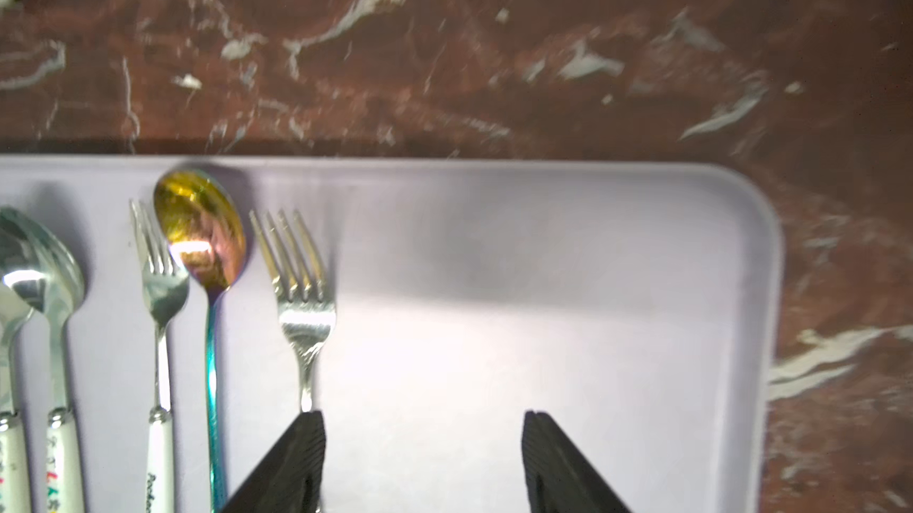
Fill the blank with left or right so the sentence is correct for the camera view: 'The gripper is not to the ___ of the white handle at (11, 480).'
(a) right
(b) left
b
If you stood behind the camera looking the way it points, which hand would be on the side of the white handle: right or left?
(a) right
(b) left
b
